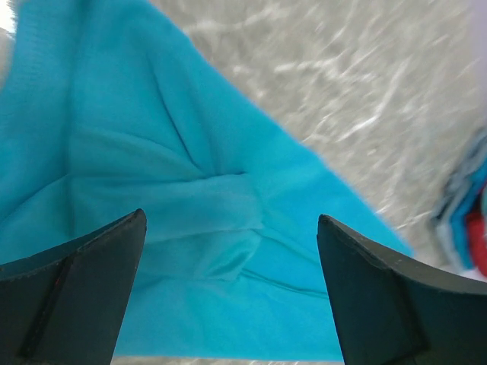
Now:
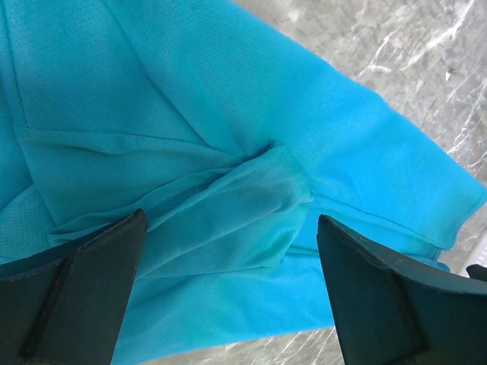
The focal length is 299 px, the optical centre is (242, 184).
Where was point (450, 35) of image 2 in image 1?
[372, 122]
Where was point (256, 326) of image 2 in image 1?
[211, 343]
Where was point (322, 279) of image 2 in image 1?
[271, 308]
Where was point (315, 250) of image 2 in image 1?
[265, 277]
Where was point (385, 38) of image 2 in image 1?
[323, 117]
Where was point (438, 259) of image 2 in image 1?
hidden
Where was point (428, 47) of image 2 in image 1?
[355, 128]
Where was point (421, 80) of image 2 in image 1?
[351, 151]
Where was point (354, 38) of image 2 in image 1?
[301, 114]
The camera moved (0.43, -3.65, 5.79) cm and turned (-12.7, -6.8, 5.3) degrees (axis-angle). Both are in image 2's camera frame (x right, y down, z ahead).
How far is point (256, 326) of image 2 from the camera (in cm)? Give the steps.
In image 1: (211, 343)
Lens distortion: small
Without the rotation = (211, 343) rotated by (12.7, 6.8, -5.3) degrees = (258, 266)
Disparity in y = 266 - 326 = -60 px
Pixels from centre = 266 - 184 = 82 px
Depth = (focal length * move down - pixels from centre * move ahead) / disparity = (299 * (-3.65) - 82 * 5.79) / (-60) = (-1091.35 - 474.78) / (-60) = -1566.13 / (-60) = 26.1 cm
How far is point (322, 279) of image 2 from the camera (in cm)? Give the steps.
In image 1: (271, 308)
Lens distortion: small
Without the rotation = (271, 308) rotated by (12.7, 6.8, -5.3) degrees = (312, 233)
Disparity in y = 233 - 279 = -46 px
Pixels from centre = 233 - 184 = 49 px
Depth = (focal length * move down - pixels from centre * move ahead) / disparity = (299 * (-3.65) - 49 * 5.79) / (-46) = (-1091.35 - 283.71) / (-46) = -1375.06 / (-46) = 29.9 cm
